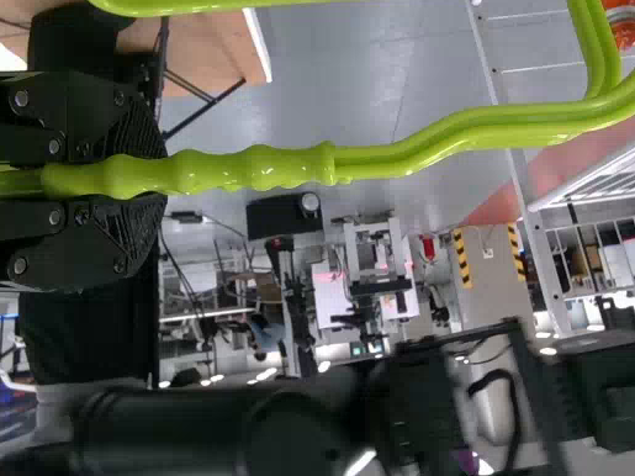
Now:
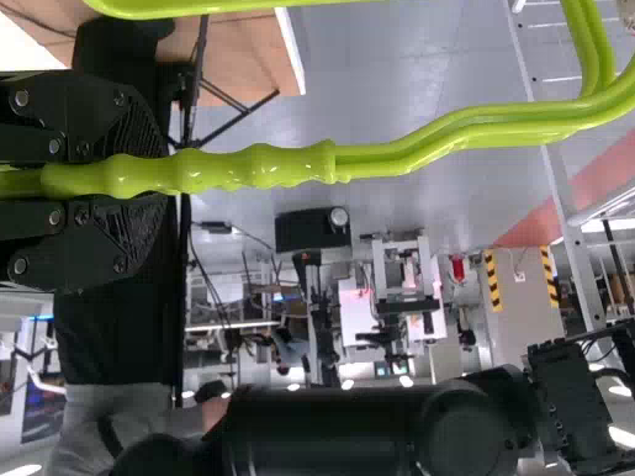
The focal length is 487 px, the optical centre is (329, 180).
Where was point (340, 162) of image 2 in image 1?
moved
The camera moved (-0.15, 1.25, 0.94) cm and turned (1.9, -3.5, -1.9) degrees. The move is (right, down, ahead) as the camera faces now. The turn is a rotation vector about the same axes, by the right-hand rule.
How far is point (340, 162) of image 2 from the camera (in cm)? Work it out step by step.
Match in image 1: it moved, so can't triangulate
Depth ≈ 17.8 cm
